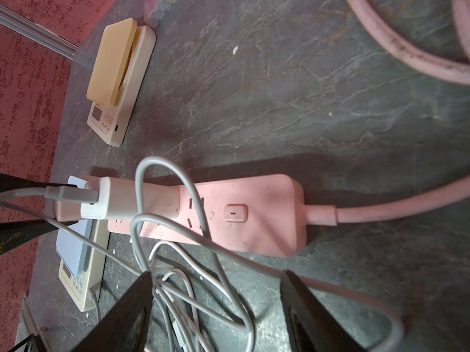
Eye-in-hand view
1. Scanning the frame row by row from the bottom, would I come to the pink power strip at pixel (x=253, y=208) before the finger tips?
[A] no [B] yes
[A]
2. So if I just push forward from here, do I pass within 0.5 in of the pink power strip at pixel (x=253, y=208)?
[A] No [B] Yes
[A]
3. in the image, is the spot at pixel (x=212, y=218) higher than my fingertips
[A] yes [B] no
[A]
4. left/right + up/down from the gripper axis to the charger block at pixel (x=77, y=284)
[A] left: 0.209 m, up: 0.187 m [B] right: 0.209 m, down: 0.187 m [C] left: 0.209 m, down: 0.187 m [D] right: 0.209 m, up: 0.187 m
[C]
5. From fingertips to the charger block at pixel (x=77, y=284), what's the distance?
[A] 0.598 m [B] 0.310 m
[B]
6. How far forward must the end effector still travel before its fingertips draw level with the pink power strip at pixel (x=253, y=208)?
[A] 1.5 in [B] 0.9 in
[A]
